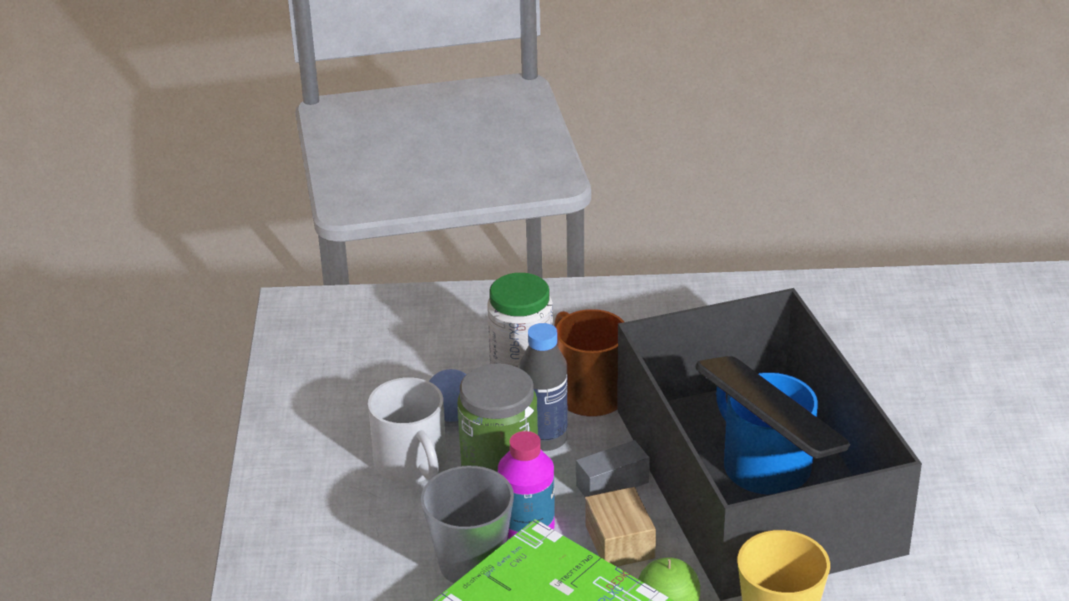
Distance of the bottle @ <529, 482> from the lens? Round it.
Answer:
1.8 m
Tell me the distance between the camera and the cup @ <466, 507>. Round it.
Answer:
1.8 m
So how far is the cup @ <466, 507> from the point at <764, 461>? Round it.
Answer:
0.3 m
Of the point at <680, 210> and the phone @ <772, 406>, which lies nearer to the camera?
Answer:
the phone @ <772, 406>
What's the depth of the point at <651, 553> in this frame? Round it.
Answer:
1.8 m
